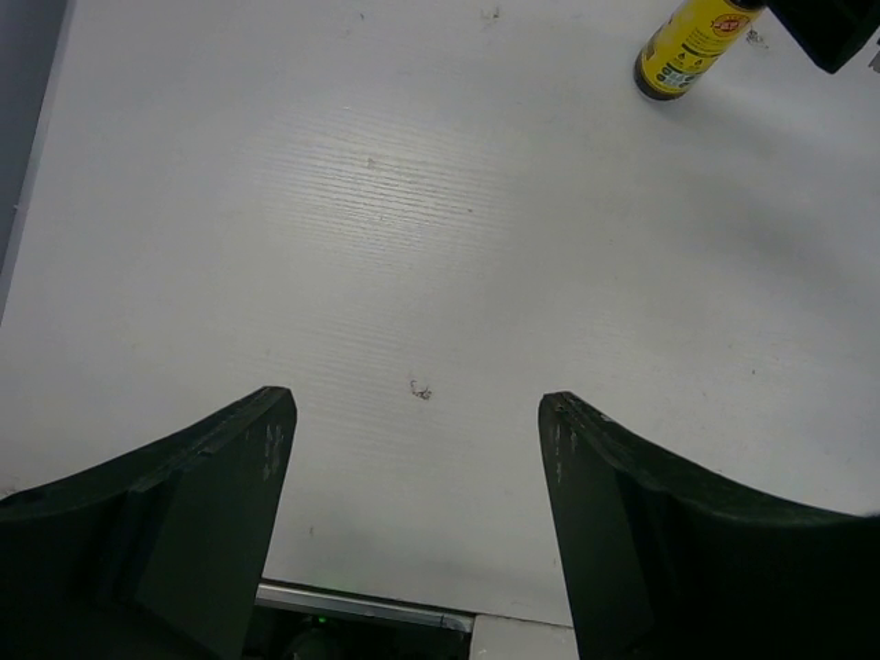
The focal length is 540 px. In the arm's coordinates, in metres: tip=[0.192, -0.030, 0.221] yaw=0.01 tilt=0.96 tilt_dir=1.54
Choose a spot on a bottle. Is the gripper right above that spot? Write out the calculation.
Bottle: at (704, 28)
Spot straight below the gripper: (404, 387)
Error right in the image ≈ 0.169 m
Error up in the image ≈ 0.208 m
Image right, in the arm's axes = (cos(yaw), sin(yaw)) = (cos(0.01), sin(0.01)) = (1.000, 0.010)
Image up, in the arm's axes = (-sin(yaw), cos(yaw)) = (-0.010, 1.000)
Move = error right · image right + error up · image up = 0.169 · (1.000, 0.010) + 0.208 · (-0.010, 1.000) = (0.167, 0.210) m
New position = tip + move = (0.192, -0.030) + (0.167, 0.210) = (0.359, 0.180) m
Length of the move = √(0.167² + 0.210²) = 0.268 m
Lined up (within 0.02 m)? 0.268 ≥ 0.02, so no
